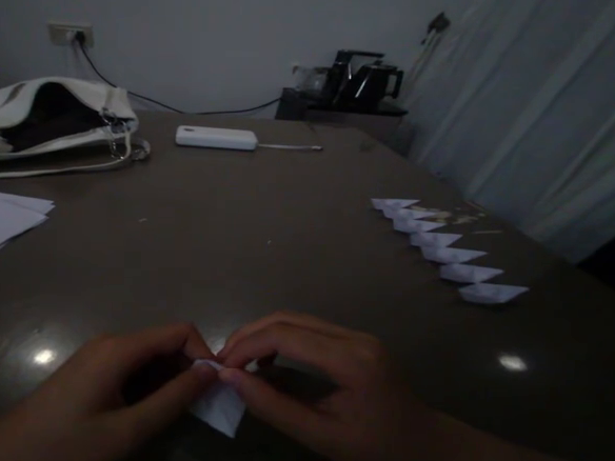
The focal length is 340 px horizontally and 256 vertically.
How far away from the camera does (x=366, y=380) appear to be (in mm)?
175

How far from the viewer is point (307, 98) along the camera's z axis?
131.9cm

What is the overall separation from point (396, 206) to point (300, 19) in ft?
4.22

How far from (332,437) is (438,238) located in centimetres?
33.3

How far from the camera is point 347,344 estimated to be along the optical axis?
0.18 m

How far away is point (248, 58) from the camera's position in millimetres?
1307

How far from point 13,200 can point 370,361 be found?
0.40 metres

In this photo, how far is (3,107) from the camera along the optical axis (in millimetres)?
370

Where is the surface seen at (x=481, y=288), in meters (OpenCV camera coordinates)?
(0.147, 0.068, 0.381)

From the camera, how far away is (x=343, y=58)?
1.33 m

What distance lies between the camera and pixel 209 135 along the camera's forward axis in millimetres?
574

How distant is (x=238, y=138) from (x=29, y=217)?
1.337 feet

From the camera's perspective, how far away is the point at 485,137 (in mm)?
1337

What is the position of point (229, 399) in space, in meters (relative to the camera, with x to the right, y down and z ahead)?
(-0.042, 0.119, 0.183)

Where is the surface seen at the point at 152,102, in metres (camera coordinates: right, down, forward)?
(-0.645, -0.735, 1.270)

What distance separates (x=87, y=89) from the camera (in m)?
0.42
